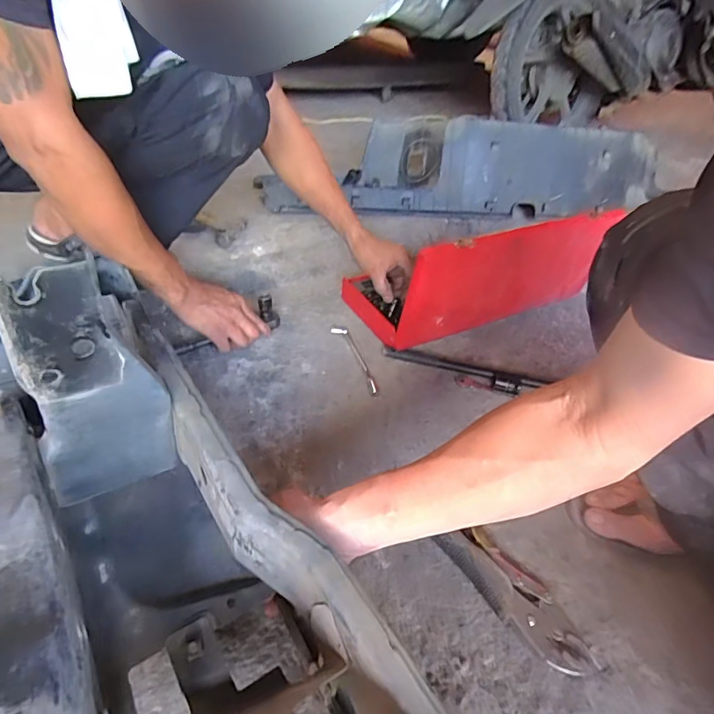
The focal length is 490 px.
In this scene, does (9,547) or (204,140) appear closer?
(9,547)

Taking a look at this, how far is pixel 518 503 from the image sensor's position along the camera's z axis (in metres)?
0.380

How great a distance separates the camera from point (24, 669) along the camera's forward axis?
0.301 metres

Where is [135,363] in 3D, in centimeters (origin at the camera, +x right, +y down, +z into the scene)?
(-20.0, 0.6, 44.5)

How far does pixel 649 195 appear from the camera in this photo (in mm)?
1348

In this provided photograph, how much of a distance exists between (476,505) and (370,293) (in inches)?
22.03

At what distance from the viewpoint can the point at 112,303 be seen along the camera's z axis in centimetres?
61.2

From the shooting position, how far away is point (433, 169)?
116.9 centimetres

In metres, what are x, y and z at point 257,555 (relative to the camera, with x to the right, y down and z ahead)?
(-0.087, 0.172, 0.426)

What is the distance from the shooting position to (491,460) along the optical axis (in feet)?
1.266

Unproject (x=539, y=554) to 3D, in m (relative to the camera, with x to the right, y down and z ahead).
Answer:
(0.208, 0.225, 0.560)

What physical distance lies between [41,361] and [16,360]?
0.017 m

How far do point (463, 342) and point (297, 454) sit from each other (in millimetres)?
380

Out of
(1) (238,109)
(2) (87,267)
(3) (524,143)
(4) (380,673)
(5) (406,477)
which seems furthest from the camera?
(3) (524,143)

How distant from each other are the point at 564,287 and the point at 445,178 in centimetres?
40.5

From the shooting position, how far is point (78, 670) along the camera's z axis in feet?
1.009

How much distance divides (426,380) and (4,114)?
0.607 m

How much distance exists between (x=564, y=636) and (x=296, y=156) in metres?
0.746

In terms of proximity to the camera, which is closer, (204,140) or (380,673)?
(380,673)

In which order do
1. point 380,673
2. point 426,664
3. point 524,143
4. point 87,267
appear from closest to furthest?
1. point 380,673
2. point 87,267
3. point 426,664
4. point 524,143

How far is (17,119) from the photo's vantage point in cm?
48.3

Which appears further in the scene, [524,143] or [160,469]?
[524,143]

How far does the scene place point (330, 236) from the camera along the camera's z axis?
1.050 meters
